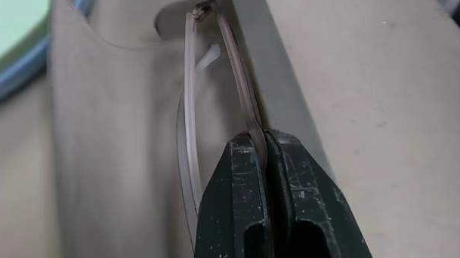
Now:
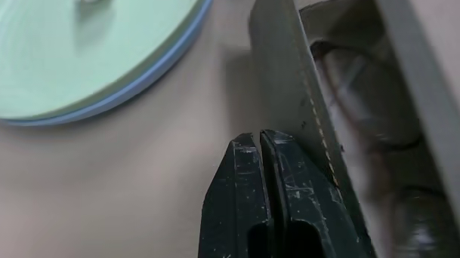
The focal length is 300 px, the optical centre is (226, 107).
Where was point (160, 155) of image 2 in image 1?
[39, 150]
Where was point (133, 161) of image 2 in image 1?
[9, 158]
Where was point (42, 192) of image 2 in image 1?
out of view
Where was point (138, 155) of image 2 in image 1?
[15, 151]
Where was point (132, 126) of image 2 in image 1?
[10, 121]
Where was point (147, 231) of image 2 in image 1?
[22, 230]
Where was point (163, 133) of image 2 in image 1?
[44, 127]
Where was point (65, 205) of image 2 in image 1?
out of view
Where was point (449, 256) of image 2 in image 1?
on the gripper
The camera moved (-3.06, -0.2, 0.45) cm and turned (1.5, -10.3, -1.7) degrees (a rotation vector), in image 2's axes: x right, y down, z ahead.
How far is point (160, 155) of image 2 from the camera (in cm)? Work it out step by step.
In image 1: (39, 150)
Lens distortion: small
Corrected for the turn = (39, 150) rotated by (-1.5, 10.3, 1.7) degrees = (105, 150)
Shift in x = 105 - 160 = -55 px
Pixels from centre = 105 - 226 = -121 px
Depth = (focal length * move right - pixels from centre * move ahead) / shift = (300 * (-3.06) - (-121) * 0.45) / (-55) = (-918 - (-54.45)) / (-55) = -863.55 / (-55) = 15.7 cm
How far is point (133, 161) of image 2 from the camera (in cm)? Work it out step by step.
In image 1: (9, 158)
Lens distortion: small
Corrected for the turn = (9, 158) rotated by (-1.5, 10.3, 1.7) degrees = (80, 155)
Shift in x = 80 - 133 = -53 px
Pixels from centre = 80 - 226 = -146 px
Depth = (focal length * move right - pixels from centre * move ahead) / shift = (300 * (-3.06) - (-146) * 0.45) / (-53) = (-918 - (-65.7)) / (-53) = -852.3 / (-53) = 16.1 cm
